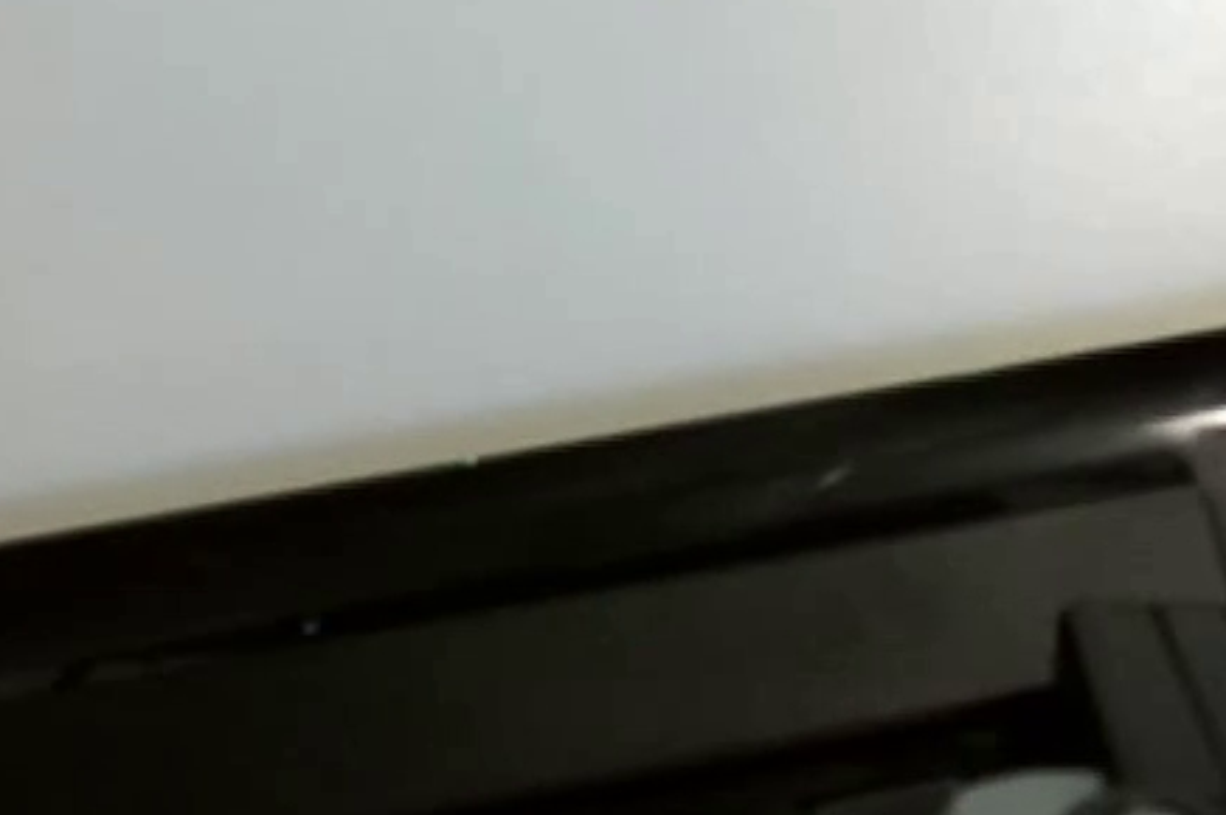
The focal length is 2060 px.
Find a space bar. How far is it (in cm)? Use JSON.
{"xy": [203, 765], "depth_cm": 16.8}
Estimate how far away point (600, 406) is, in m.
0.198
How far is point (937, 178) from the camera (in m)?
0.207
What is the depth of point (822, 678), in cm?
17.3
